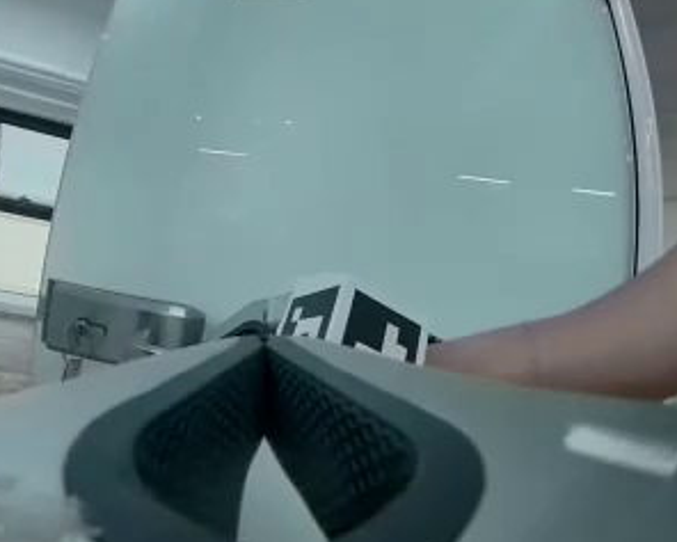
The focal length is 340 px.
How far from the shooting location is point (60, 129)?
7.213 ft

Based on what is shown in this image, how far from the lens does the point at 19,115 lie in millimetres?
1894

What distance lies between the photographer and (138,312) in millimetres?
324

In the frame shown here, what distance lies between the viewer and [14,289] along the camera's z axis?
2247mm

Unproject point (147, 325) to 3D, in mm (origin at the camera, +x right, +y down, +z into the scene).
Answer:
(-188, 65, 328)

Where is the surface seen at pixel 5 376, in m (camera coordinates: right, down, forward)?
(-1.750, 0.749, 1.443)

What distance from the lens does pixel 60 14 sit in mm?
1673

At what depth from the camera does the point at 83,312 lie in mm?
296

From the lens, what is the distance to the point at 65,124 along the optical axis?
219.9 cm

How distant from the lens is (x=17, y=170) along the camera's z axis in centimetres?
205.0

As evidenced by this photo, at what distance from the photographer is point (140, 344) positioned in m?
0.325

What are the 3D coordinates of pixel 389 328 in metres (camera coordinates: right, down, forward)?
(0.031, 0.034, 0.221)
